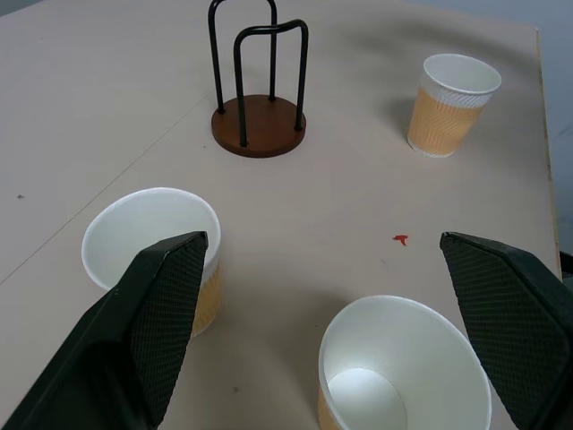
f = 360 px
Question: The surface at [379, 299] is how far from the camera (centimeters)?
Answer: It's about 18.1 cm away.

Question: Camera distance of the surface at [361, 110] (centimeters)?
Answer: 42.1 cm, roughly.

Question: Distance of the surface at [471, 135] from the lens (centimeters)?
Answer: Estimated at 39.7 cm.

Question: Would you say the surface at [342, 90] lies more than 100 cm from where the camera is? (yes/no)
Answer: no

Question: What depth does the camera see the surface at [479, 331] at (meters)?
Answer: Somewhere near 0.086 m.

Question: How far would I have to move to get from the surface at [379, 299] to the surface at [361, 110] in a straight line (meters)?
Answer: It's about 0.296 m.

